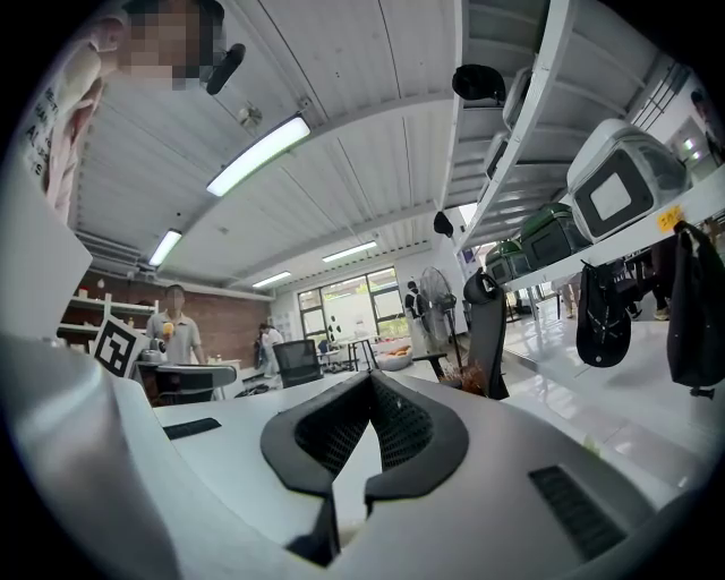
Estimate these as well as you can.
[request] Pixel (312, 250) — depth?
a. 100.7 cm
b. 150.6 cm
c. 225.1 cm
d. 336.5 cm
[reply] d
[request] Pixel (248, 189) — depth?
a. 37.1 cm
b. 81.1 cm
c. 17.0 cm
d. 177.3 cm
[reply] d
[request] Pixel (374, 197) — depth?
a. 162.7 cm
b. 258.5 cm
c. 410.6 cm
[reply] b
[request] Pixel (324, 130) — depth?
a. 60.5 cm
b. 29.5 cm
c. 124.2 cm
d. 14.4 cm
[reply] c
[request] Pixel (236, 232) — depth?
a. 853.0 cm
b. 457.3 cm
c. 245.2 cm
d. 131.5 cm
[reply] c
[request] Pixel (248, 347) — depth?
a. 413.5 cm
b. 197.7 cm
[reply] a
